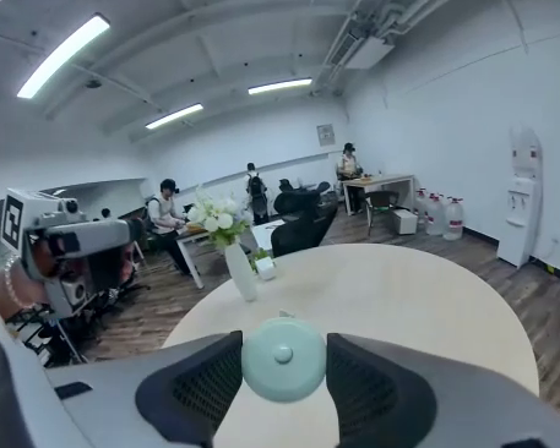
**How far back from point (338, 296) is point (184, 121) along the optical axis?**
3.85 metres

**Which is nearer to the camera, would you say: point (322, 411) or point (304, 220)?**
point (322, 411)

**I'd like the distance from the camera to point (284, 93).**
4.49 metres

**Point (119, 307) — depth?**
2.32 metres

**From where this photo was taken, how far away is point (120, 176)?**
3.80 metres

